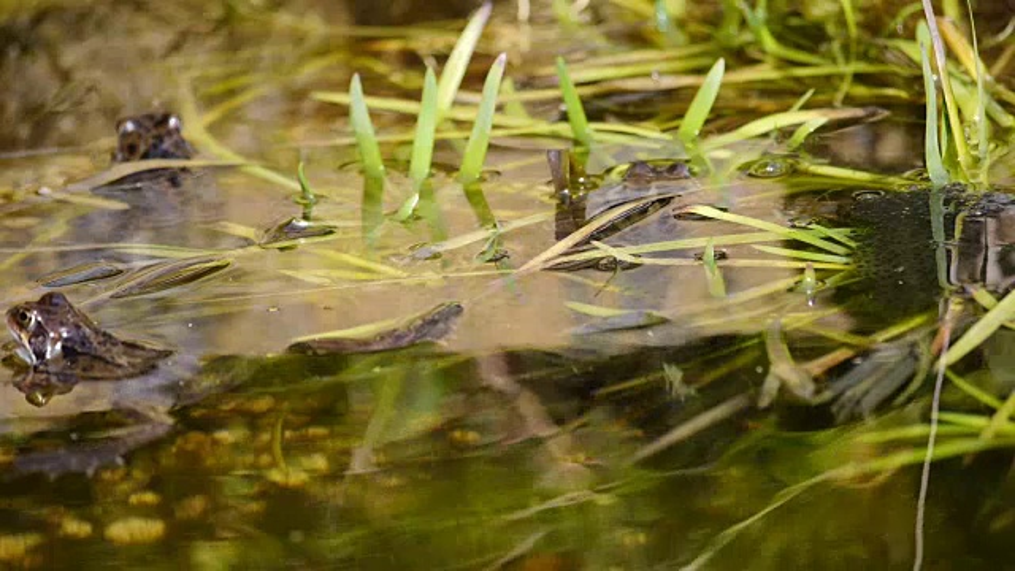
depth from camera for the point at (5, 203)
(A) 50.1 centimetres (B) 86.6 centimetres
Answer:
B
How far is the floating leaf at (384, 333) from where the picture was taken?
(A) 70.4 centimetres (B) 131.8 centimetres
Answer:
A
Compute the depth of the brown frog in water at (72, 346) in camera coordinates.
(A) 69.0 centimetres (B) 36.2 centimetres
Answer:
A
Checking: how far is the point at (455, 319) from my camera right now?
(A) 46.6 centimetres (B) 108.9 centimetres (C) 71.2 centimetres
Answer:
C
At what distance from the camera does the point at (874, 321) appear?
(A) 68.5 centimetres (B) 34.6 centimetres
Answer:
A
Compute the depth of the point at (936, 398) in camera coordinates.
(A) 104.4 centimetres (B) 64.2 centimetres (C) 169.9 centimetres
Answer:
B
